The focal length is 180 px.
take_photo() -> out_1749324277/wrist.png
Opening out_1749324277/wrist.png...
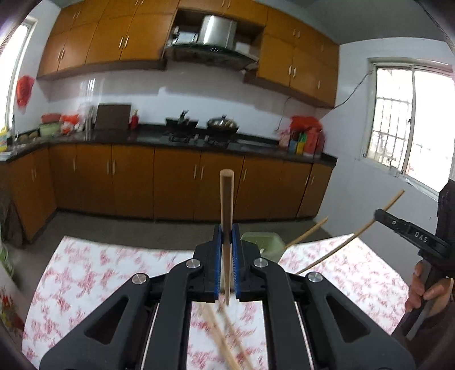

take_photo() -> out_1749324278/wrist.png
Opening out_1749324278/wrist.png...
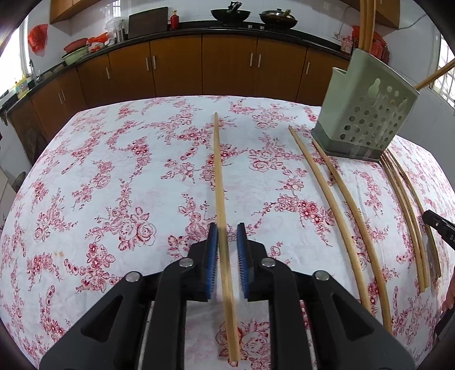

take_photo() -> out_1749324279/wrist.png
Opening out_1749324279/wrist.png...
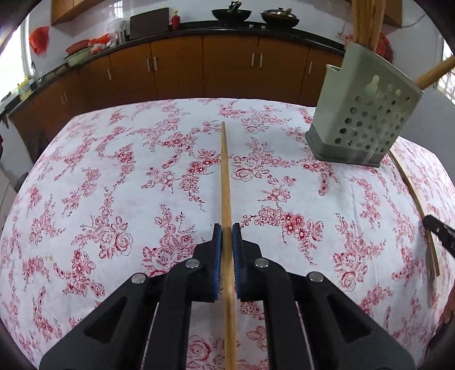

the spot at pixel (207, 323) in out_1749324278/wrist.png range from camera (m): 0.09
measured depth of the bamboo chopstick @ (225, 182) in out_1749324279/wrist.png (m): 0.16
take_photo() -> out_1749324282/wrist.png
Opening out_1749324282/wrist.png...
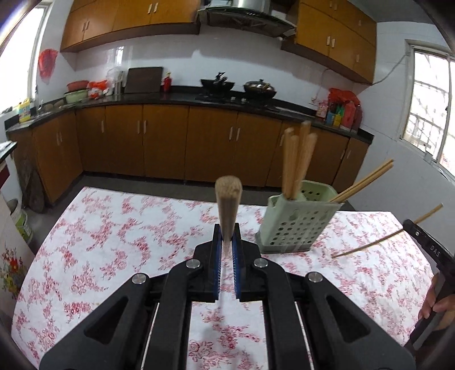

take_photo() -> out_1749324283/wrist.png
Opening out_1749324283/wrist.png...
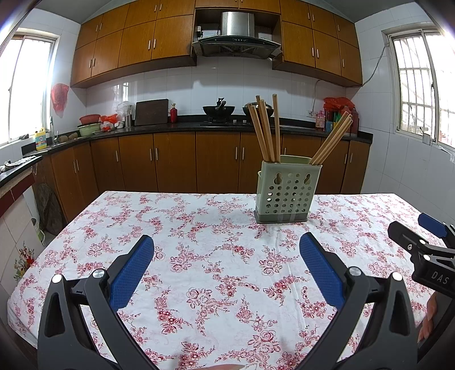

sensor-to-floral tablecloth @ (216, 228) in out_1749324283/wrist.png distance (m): 0.37
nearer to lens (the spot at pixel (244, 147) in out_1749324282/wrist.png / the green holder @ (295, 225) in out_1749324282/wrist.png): green holder @ (295, 225) in out_1749324282/wrist.png
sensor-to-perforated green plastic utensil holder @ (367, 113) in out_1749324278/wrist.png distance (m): 0.15
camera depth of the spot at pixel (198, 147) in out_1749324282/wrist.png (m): 1.41
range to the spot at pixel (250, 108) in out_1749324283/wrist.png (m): 0.26
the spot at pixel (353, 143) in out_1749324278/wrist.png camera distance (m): 0.19
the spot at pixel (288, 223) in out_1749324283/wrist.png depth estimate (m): 0.39
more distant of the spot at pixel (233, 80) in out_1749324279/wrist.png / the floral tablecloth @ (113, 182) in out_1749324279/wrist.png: spot at pixel (233, 80) in out_1749324279/wrist.png
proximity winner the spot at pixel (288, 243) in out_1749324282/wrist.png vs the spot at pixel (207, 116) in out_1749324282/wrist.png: spot at pixel (288, 243) in out_1749324282/wrist.png
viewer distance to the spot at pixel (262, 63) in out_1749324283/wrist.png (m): 1.68
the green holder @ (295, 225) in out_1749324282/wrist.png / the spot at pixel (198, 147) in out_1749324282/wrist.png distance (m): 1.24
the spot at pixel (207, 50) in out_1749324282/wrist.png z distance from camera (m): 1.41
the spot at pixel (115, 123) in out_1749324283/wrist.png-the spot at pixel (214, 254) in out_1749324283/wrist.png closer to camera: spot at pixel (214, 254) in out_1749324283/wrist.png
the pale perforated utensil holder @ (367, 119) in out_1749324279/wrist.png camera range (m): 0.14
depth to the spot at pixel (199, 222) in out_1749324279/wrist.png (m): 0.14
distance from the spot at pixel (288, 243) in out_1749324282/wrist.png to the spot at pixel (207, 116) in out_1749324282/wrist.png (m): 1.18
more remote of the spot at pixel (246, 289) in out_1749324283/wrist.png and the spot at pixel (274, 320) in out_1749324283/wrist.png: spot at pixel (246, 289) in out_1749324283/wrist.png
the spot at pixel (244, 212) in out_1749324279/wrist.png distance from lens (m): 0.14
